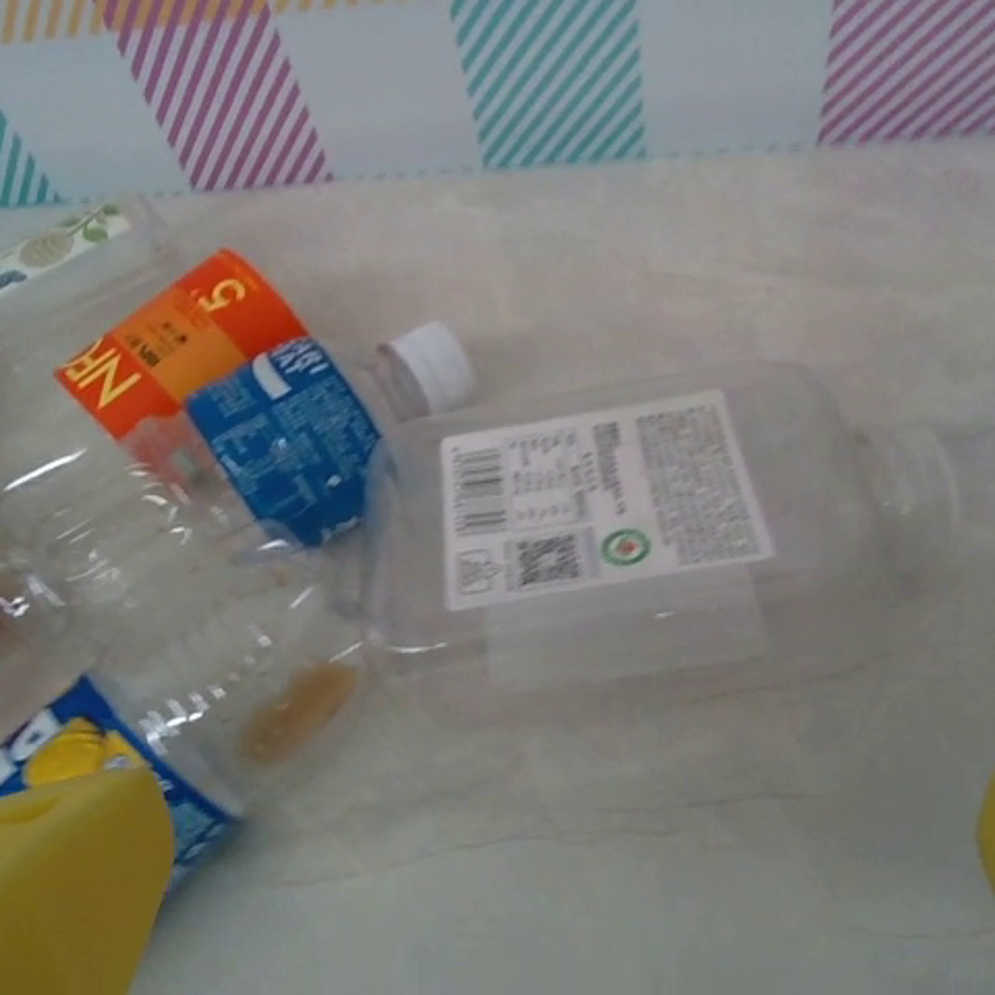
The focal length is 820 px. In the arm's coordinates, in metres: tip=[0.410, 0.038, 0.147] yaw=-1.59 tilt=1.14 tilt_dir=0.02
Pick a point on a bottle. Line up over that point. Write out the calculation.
Bottle: pixel (606, 537)
Where the gripper would land: (631, 991)
Gap right in the picture ≈ 0.002 m
Gap up in the picture ≈ 0.097 m
Picture right, in the arm's axes = (cos(yaw), sin(yaw)) = (cos(-1.59), sin(-1.59)) = (-0.019, -1.000)
Picture up, in the arm's axes = (-sin(yaw), cos(yaw)) = (1.000, -0.019)
Move = gap right × picture right + gap up × picture up = 0.002 × (-0.019, -1.000) + 0.097 × (1.000, -0.019) = (0.097, -0.004) m
Goal = tip + move = (0.410, 0.038) + (0.097, -0.004) = (0.507, 0.034) m
Length of the move = √(0.097² + (-0.004)²) = 0.097 m
Lined up to begin with (within 0.02 m)? 0.097 ≥ 0.02, so no
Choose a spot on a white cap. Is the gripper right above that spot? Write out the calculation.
White cap: pixel (432, 353)
Where the gripper would land: (631, 991)
Gap right in the picture ≈ -0.055 m
Gap up in the picture ≈ 0.185 m
Picture right, in the arm's axes = (cos(yaw), sin(yaw)) = (cos(-1.59), sin(-1.59)) = (-0.019, -1.000)
Picture up, in the arm's axes = (-sin(yaw), cos(yaw)) = (1.000, -0.019)
Move = gap right × picture right + gap up × picture up = -0.055 × (-0.019, -1.000) + 0.185 × (1.000, -0.019) = (0.186, 0.051) m
Goal = tip + move = (0.410, 0.038) + (0.186, 0.051) = (0.596, 0.089) m
Length of the move = √(0.186² + 0.051²) = 0.193 m
Lined up (within 0.02 m)? 0.193 ≥ 0.02, so no
